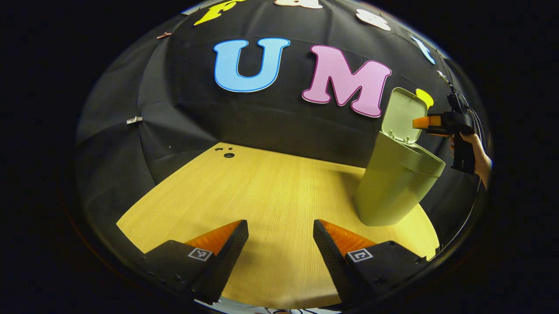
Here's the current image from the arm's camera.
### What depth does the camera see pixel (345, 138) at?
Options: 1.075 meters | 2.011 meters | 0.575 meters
0.575 meters

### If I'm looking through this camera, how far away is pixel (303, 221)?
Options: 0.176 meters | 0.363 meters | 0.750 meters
0.363 meters

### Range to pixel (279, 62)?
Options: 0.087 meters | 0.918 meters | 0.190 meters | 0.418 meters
0.418 meters

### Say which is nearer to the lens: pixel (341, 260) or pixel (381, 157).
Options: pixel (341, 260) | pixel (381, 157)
pixel (341, 260)

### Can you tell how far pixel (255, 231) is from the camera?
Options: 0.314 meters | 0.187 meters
0.314 meters

